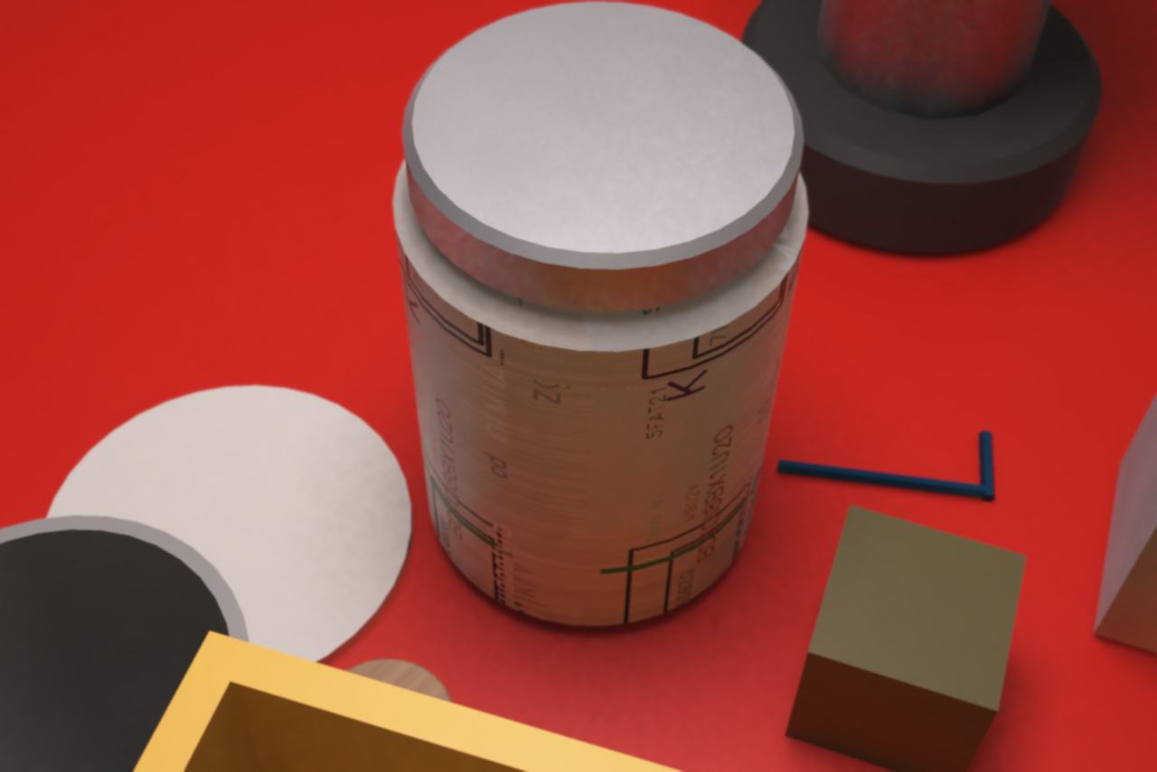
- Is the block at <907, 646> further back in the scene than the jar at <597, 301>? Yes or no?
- yes
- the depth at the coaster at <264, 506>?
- about 35.9 cm
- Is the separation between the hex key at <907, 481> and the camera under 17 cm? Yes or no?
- no
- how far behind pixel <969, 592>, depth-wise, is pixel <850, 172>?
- about 9.9 cm
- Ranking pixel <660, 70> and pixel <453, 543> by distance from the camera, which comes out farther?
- pixel <453, 543>
